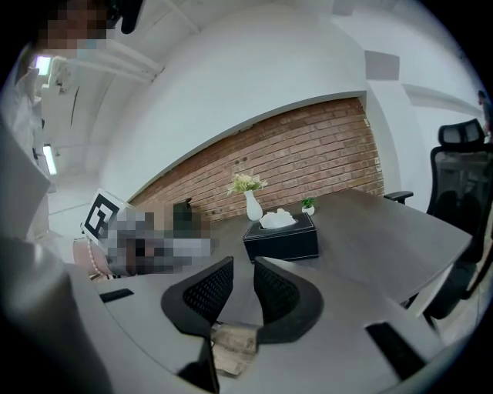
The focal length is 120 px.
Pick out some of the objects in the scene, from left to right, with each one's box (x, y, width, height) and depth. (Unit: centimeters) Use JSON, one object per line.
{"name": "black tissue box", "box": [243, 213, 75, 49], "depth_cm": 27.7}
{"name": "white flower vase", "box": [244, 190, 19, 32], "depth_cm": 74.8}
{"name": "small green potted plant", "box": [302, 198, 13, 18], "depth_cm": 53.2}

